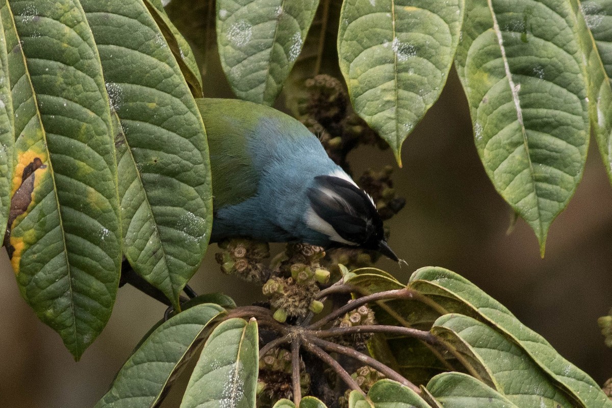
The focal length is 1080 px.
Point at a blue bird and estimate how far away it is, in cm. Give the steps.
Position in the image: (281, 183)
Edges: (197, 100), (397, 260)
Size in the image = √((397 − 197)² + (260 − 100)²) = 256 px
Real size ≈ 12.6 cm
Depth = focal length × real size ÷ size in the image = 1080 × 12.6 ÷ 256 = 53.2 cm
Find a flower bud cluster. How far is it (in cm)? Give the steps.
Position in the image: (334, 119)
Edges: (307, 79), (354, 147)
Size in the image = √((354 − 307)² + (147 − 79)²) = 83 px
Real size ≈ 3.8 cm
Depth = focal length × real size ÷ size in the image = 1080 × 3.8 ÷ 83 = 49.4 cm
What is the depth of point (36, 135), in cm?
36.7
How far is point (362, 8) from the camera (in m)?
0.39
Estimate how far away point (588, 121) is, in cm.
40.7
